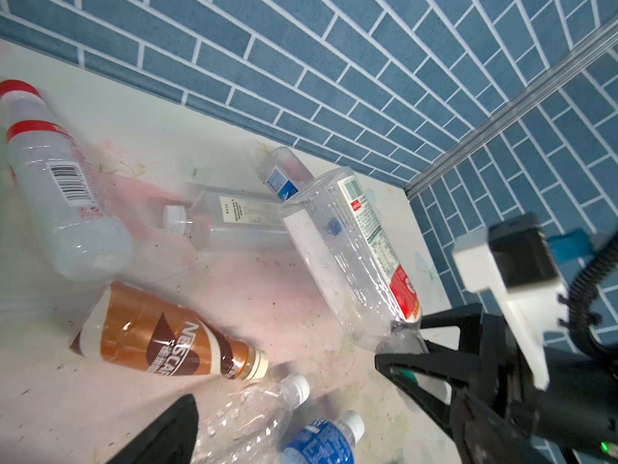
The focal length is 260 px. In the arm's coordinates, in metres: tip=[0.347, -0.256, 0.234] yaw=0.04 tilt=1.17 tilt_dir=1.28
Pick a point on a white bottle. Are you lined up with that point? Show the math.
White bottle: pixel (84, 237)
Where the gripper would land if lowered straight down: (175, 430)
Gap right in the image ≈ -0.117 m
Gap up in the image ≈ 0.124 m
Image right, in the arm's axes = (cos(yaw), sin(yaw)) = (cos(0.04), sin(0.04)) = (0.999, 0.040)
Image up, in the arm's axes = (-sin(yaw), cos(yaw)) = (-0.040, 0.999)
Move = gap right × image right + gap up × image up = -0.117 × (0.999, 0.040) + 0.124 × (-0.040, 0.999) = (-0.122, 0.119) m
Goal = tip + move = (0.347, -0.256) + (-0.122, 0.119) = (0.225, -0.137) m
Length of the move = √((-0.122)² + 0.119²) = 0.170 m
Lined up (within 0.02 m)? 0.170 ≥ 0.02, so no
